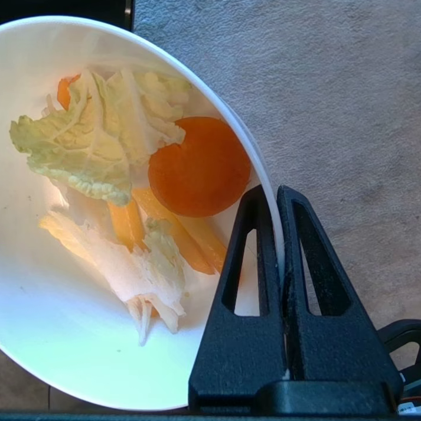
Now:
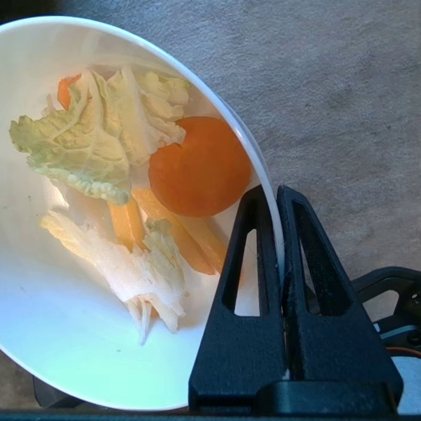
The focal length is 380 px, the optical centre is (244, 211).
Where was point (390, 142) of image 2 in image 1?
[418, 230]
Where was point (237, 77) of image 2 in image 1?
[277, 177]
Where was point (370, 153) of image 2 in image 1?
[400, 240]
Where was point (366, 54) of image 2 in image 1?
[395, 154]
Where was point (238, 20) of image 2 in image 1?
[278, 127]
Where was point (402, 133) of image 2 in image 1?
out of view
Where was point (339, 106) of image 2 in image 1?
[371, 200]
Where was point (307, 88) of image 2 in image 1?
[342, 185]
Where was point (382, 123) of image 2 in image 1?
[411, 214]
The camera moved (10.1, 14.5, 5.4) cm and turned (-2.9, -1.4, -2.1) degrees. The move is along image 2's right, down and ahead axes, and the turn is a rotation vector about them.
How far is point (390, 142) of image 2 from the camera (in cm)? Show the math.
Match in image 1: (418, 230)
Lens distortion: small
With the camera's turn undone = (418, 230) rotated by (2.9, 1.4, 2.1) degrees = (429, 217)
Disparity in y = 217 - 142 = 75 px
Pixels from centre = 217 - 211 = 6 px
Depth = (focal length * move down - pixels from centre * move ahead) / disparity = (380 * 14.5 - 6 * 5.4) / 75 = (5510 - 32.4) / 75 = 5477.6 / 75 = 73.0 cm
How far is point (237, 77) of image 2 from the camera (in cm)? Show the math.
Match in image 1: (277, 177)
Lens distortion: small
With the camera's turn undone = (277, 177) rotated by (2.9, 1.4, 2.1) degrees = (288, 159)
Disparity in y = 159 - 77 = 82 px
Pixels from centre = 159 - 211 = -52 px
Depth = (focal length * move down - pixels from centre * move ahead) / disparity = (380 * 14.5 - (-52) * 5.4) / 82 = (5510 - (-280.8)) / 82 = 5790.8 / 82 = 70.6 cm
